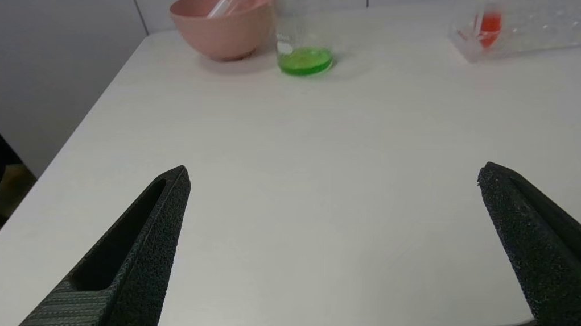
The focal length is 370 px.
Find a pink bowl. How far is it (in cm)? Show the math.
Pixel: (226, 38)
Endpoints: (177, 28), (273, 20)
Apparent span = √((273 - 177)² + (28 - 20)²) = 96 px
True span ≈ 13.1 cm
Depth = focal length · true span / apparent span = 370 · 13.1 / 96 = 50.5 cm
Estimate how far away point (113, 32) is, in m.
0.671
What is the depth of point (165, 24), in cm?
66.4
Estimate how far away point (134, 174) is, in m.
0.364
